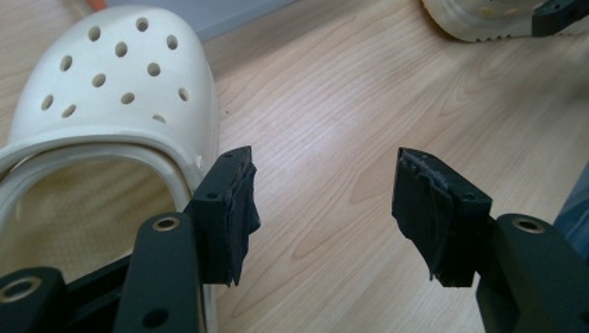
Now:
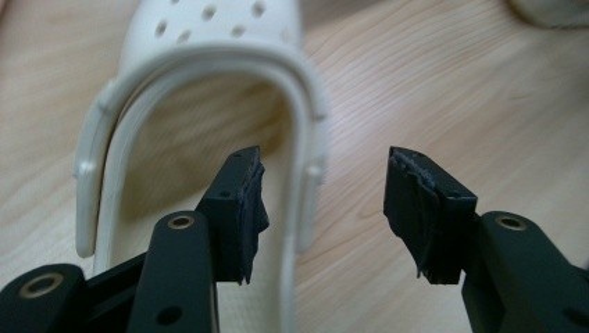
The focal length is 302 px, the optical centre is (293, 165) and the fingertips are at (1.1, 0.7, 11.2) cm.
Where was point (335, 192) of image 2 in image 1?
[267, 235]
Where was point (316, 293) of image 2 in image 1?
out of view
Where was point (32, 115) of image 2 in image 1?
out of view
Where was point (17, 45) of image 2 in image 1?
out of view
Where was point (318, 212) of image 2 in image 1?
[251, 259]
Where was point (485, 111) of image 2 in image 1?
[417, 130]
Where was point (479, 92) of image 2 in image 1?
[410, 112]
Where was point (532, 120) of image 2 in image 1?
[464, 133]
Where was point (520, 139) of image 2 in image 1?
[453, 153]
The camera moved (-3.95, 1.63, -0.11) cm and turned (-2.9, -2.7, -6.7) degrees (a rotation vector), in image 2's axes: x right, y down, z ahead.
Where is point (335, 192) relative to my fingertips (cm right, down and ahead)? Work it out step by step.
Same point in image 1: (267, 235)
Lens distortion: small
With the camera's turn undone = (267, 235) rotated by (2.9, 2.7, 6.7) degrees = (274, 216)
Parallax in x = 274 − 335 = -61 px
Pixels from centre = 274 − 293 = -19 px
Depth = (focal length × move right − pixels from centre × move ahead) ÷ parallax = (302 × (-3.95) − (-19) × (-0.11)) ÷ (-61) = (-1192.9 − 2.09) ÷ (-61) = -1194.99 ÷ (-61) = 19.6 cm
Right of the camera = (x − centre x) × depth ÷ focal length = (335 − 293) × 19.6 ÷ 302 = 2.7 cm
Down from the camera = (y − centre y) × depth ÷ focal length = (192 − 165) × 19.6 ÷ 302 = 1.8 cm
Offset = (right, down, depth) − fingertips = (2.7, 1.8, 19.6) − (1.1, 0.7, 11.2) = (1.6, 1.1, 8.4) cm
If I closed now, would that point be between the fingertips? no
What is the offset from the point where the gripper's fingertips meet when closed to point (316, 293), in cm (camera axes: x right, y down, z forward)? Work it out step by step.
Same point in image 1: out of view, so can't triangulate
Depth by eye ≈ 17.2 cm
Right of the camera = (x − centre x) × depth ÷ focal length = (316 − 293) × 17.2 ÷ 302 = 1.3 cm
Down from the camera = (y − centre y) × depth ÷ focal length = (293 − 165) × 17.2 ÷ 302 = 7.3 cm
Offset = (right, down, depth) − fingertips = (1.3, 7.3, 17.2) − (1.1, 0.7, 11.2) = (0.2, 6.6, 6.0) cm
If I closed now, would that point be between the fingertips? no
